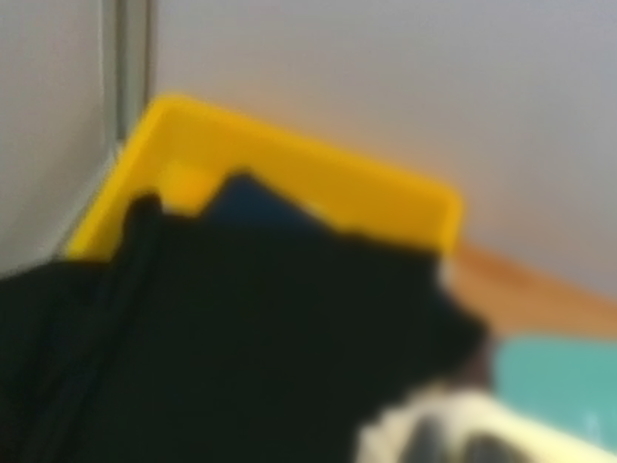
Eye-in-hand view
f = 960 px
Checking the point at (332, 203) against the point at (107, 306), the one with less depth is the point at (107, 306).
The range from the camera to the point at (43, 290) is 62.9 centimetres.
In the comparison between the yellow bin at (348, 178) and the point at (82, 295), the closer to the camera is the point at (82, 295).
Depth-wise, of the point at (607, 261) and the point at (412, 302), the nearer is the point at (412, 302).
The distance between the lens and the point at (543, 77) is 66.5 centimetres.
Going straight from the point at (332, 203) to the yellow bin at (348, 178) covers 3.3 centimetres.
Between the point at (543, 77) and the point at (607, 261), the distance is 18.4 centimetres.
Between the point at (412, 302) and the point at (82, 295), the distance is 20.6 centimetres.
